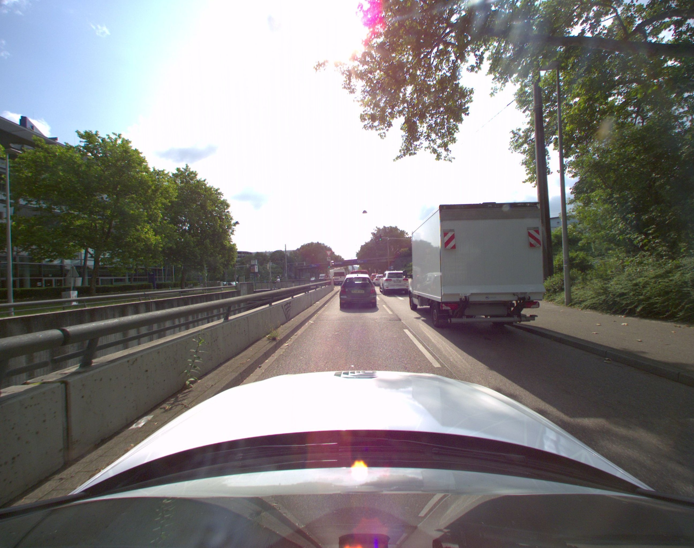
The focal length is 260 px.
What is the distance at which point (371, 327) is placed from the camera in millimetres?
7530

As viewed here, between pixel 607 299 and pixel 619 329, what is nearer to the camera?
pixel 619 329

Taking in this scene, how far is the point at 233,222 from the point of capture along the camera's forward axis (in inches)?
1527

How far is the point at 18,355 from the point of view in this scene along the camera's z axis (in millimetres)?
7628

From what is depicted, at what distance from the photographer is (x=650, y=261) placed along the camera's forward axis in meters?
7.20

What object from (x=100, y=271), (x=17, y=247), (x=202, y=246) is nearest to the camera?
(x=17, y=247)

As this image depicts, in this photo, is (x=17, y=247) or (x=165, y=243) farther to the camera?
(x=165, y=243)

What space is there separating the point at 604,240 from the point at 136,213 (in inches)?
1201

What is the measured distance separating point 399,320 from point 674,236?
7.55 m

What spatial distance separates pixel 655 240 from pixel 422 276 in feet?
22.0

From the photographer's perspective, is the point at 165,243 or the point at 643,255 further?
the point at 165,243

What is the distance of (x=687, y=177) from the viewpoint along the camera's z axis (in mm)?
8364

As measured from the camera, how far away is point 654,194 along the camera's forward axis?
7510 mm

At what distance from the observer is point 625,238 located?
8.15 metres

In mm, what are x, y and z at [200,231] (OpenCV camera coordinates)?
(-20386, -5453, 35075)

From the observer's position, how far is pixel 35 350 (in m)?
8.02

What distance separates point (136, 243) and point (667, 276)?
106ft

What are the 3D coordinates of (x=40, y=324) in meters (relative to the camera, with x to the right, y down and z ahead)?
(-9.83, 1.62, 8.18)

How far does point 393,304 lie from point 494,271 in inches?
271

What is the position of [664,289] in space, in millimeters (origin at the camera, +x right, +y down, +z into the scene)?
(7604, 420, 6316)

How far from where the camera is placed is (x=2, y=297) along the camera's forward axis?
23222 mm

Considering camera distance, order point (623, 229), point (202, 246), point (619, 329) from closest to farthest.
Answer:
point (619, 329), point (623, 229), point (202, 246)

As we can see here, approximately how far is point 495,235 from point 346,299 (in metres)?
7.28
